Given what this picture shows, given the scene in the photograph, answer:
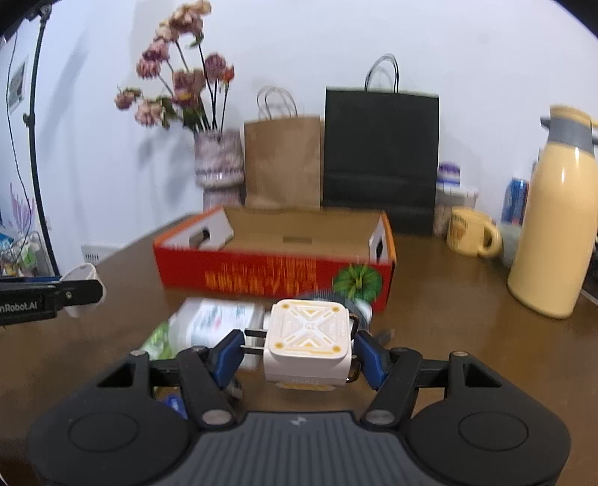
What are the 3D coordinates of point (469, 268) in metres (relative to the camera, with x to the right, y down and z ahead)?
(0.306, -0.003, 0.437)

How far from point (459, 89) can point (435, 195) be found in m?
0.32

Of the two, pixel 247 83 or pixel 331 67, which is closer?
pixel 331 67

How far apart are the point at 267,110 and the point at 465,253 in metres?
0.60

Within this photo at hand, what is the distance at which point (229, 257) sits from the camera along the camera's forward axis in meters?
0.33

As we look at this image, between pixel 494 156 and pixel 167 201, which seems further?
pixel 167 201

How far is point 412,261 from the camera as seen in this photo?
464 millimetres

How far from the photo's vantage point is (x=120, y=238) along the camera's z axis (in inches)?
38.08

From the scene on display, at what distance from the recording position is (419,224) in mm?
575

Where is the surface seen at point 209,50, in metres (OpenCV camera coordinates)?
(-0.264, -0.641, 0.589)

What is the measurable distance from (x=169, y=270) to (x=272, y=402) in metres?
0.25

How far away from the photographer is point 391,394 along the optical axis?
0.07 meters

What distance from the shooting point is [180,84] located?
1.510 ft

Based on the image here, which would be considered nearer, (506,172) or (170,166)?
(506,172)

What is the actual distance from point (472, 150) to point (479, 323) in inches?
20.26

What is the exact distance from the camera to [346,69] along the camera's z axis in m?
0.56

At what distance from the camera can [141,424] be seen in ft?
0.15

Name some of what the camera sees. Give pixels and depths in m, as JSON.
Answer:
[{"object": "red box", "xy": [261, 276], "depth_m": 0.335}, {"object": "white packet", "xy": [216, 317], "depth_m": 0.248}]
